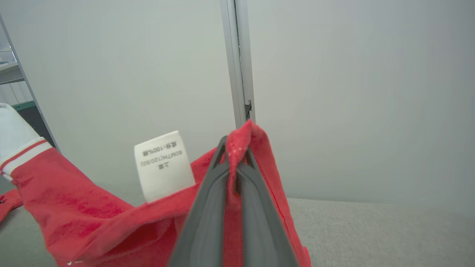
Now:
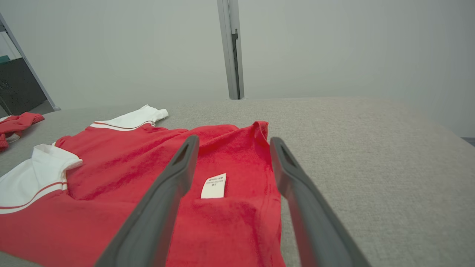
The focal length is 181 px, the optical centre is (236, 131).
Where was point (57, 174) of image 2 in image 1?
out of view
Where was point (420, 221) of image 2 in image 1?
out of view
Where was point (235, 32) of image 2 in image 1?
[249, 103]
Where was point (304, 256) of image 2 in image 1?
on the gripper
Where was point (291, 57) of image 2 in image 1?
[311, 134]
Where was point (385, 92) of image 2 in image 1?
[431, 178]
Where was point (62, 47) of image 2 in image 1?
[74, 107]
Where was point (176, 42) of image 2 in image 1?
[184, 112]
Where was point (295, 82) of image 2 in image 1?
[316, 160]
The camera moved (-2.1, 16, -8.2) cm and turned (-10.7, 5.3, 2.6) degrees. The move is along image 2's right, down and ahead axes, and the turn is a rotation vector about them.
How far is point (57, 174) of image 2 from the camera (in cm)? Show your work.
In image 1: out of view, so can't triangulate
Estimated depth ≈ 23.1 cm
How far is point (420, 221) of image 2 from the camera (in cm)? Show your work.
In image 1: out of view, so can't triangulate
Estimated depth ≈ 16.7 cm
